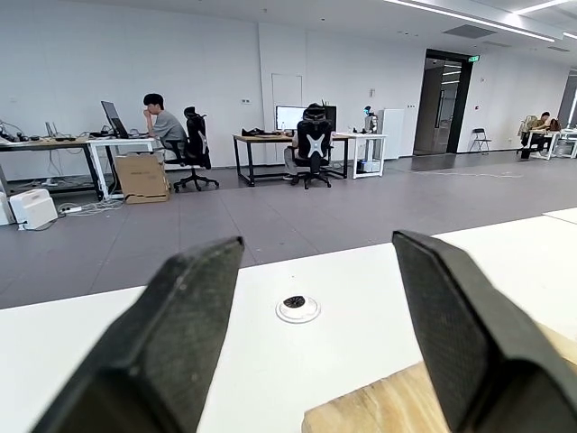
> Is the camera closer to the spot at pixel (544,314) than to the spot at pixel (14,374)? Write 1 for yes and 0 for no.
0
> Camera-wise, the spot at pixel (362,330) or the spot at pixel (152,365), which is closer?
the spot at pixel (152,365)
> Compare the depth of the spot at pixel (480,300) and the spot at pixel (325,265); which is closer to the camera?
the spot at pixel (480,300)
